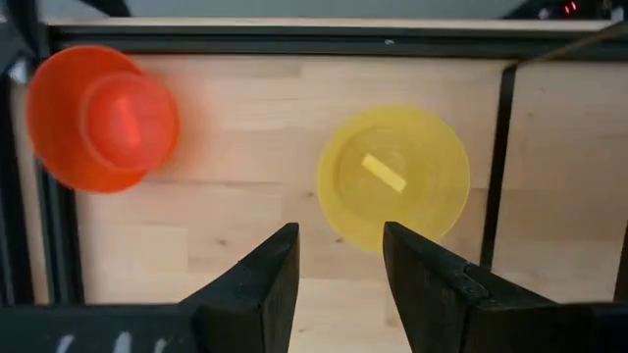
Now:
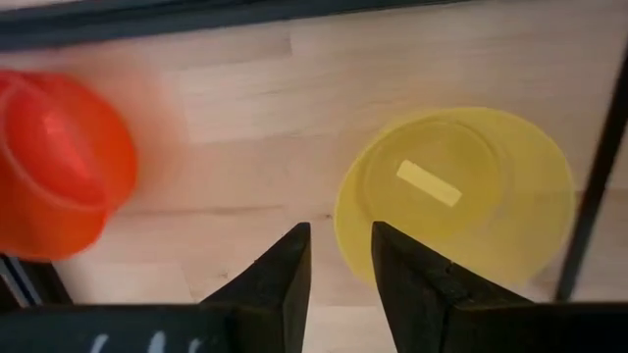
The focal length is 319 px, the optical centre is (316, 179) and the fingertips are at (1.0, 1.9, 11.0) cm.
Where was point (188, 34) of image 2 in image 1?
[238, 57]
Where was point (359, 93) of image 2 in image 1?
[340, 105]
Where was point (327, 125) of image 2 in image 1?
[316, 125]
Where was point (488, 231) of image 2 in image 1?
[425, 216]
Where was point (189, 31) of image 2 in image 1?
[239, 55]
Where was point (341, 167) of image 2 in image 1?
[323, 155]
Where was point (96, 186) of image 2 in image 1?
[139, 155]
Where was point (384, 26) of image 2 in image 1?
[359, 66]
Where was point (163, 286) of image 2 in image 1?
[166, 250]
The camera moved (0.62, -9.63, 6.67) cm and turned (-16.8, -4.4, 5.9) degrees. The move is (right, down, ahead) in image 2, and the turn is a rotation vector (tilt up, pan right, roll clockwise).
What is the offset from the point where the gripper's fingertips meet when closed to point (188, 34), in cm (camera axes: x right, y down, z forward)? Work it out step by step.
Same point in image 1: (238, 57)
Lens distortion: small
Corrected for the turn = (238, 57) rotated by (16.8, 4.4, -5.9) degrees = (233, -54)
Parallax in y = -54 - 34 = -88 px
Pixels from centre = -54 - 179 = -233 px
Depth = (focal length × move down - pixels from centre × move ahead) / parallax = (319 × (-9.63) - (-233) × 6.67) / (-88) = (-3071.97 - (-1554.11)) / (-88) = -1517.86 / (-88) = 17.2 cm
Right of the camera = (x - centre x) × depth / focal length = (188 - 316) × 17.2 / 319 = -6.9 cm
Down from the camera = (y - centre y) × depth / focal length = (34 - 179) × 17.2 / 319 = -7.8 cm
From the fingertips = (right, down, depth) - fingertips = (-6.9, -7.8, 17.2) - (1.0, 1.9, 11.0) = (-7.9, -9.7, 6.2) cm
Between the fingers? no
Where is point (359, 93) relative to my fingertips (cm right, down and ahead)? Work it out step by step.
Same point in image 1: (340, 105)
Lens distortion: small
Corrected for the turn = (340, 105) rotated by (16.8, 4.4, -5.9) degrees = (355, -9)
Parallax in y = -9 - 93 = -102 px
Pixels from centre = -9 - 179 = -188 px
Depth = (focal length × move down - pixels from centre × move ahead) / parallax = (319 × (-9.63) - (-188) × 6.67) / (-102) = (-3071.97 - (-1253.96)) / (-102) = -1818.01 / (-102) = 17.8 cm
Right of the camera = (x - centre x) × depth / focal length = (359 - 316) × 17.8 / 319 = 2.4 cm
Down from the camera = (y - centre y) × depth / focal length = (93 - 179) × 17.8 / 319 = -4.8 cm
From the fingertips = (right, down, depth) - fingertips = (2.4, -4.8, 17.8) - (1.0, 1.9, 11.0) = (1.4, -6.7, 6.8) cm
Between the fingers? no
